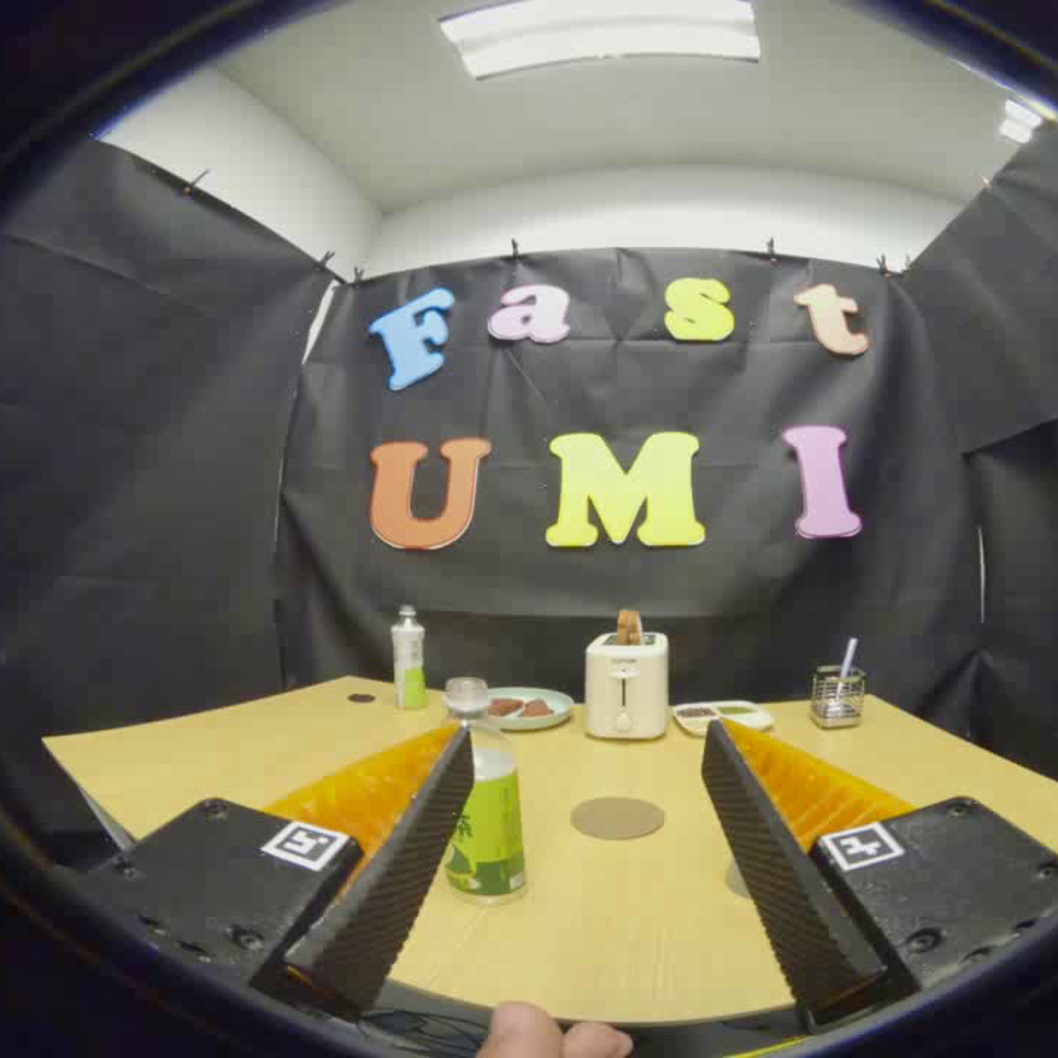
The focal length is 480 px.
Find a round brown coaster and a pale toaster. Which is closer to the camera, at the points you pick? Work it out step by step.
Round brown coaster: pixel (617, 819), depth ≈ 39.8 cm
Pale toaster: pixel (626, 685), depth ≈ 65.9 cm
Compare the depths: 39.8 < 65.9
Answer: round brown coaster
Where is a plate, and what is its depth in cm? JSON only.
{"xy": [529, 707], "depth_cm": 77.5}
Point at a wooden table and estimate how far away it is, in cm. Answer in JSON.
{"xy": [219, 756], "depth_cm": 39.3}
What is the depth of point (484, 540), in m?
1.048
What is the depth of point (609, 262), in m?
1.187
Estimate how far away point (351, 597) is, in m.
1.028
